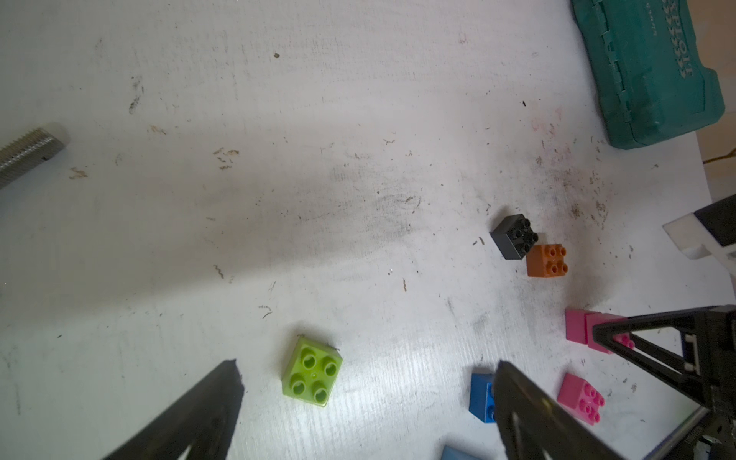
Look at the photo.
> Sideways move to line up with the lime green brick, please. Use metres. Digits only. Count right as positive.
-0.036
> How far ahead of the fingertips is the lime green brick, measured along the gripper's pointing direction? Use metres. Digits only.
0.052
